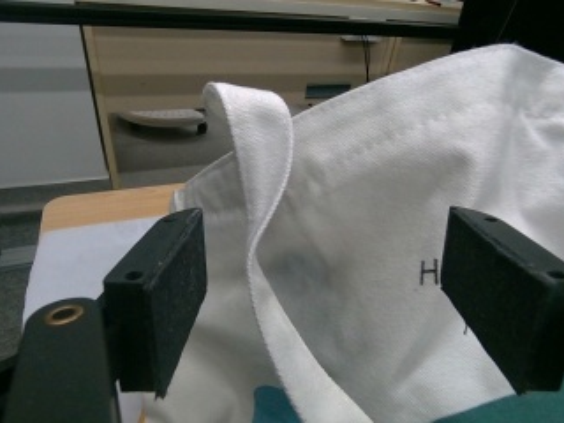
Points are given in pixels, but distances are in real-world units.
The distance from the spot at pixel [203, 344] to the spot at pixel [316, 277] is 87 mm.
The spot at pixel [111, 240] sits 403 mm from the camera.
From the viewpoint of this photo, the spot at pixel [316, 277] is 185 mm away.
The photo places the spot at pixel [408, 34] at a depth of 1255 mm.
